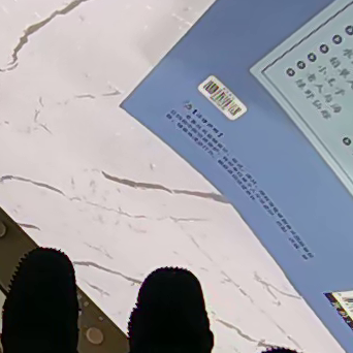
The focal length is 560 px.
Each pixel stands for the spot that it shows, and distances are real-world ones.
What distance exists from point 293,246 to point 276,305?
0.197 feet

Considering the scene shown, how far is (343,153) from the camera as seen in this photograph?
0.166m

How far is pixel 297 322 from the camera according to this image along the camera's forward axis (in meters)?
0.251

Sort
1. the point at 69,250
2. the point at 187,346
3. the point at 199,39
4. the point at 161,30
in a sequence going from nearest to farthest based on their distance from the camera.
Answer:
the point at 187,346, the point at 199,39, the point at 161,30, the point at 69,250

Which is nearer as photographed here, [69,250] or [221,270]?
[221,270]

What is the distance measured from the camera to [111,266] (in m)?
0.370

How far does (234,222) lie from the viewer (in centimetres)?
24.1

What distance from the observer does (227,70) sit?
6.88 inches

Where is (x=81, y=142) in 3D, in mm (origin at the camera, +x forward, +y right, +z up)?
(295, -50, 18)

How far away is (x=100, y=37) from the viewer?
9.08 inches

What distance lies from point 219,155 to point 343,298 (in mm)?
62

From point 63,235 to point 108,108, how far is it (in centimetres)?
16.7

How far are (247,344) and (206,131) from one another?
0.144m

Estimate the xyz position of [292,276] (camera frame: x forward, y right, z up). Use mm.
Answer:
(214, 40, -36)

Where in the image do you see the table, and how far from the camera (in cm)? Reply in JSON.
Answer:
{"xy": [31, 60], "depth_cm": 28.2}

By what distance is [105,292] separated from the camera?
0.404 metres

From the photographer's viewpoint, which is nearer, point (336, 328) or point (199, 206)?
point (336, 328)

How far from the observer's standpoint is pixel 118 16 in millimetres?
215
